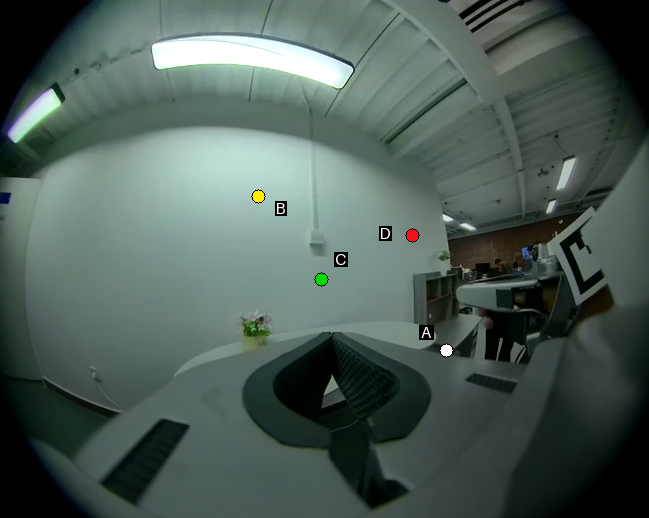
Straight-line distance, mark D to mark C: 107.6 centimetres.
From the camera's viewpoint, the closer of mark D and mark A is mark A.
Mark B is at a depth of 87.1 centimetres.
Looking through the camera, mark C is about 98.3 centimetres away.
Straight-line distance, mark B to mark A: 177.2 centimetres.
